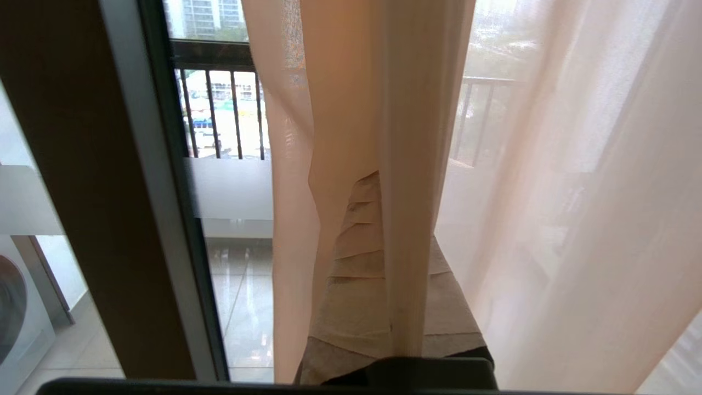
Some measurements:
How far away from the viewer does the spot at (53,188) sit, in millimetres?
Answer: around 315 mm
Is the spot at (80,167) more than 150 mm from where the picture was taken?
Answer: yes
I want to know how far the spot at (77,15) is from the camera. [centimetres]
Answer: around 26.3 cm
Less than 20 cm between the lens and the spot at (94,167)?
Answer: no
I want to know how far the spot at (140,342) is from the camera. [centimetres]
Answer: around 41.6 cm
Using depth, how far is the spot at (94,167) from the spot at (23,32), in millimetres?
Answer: around 112 mm
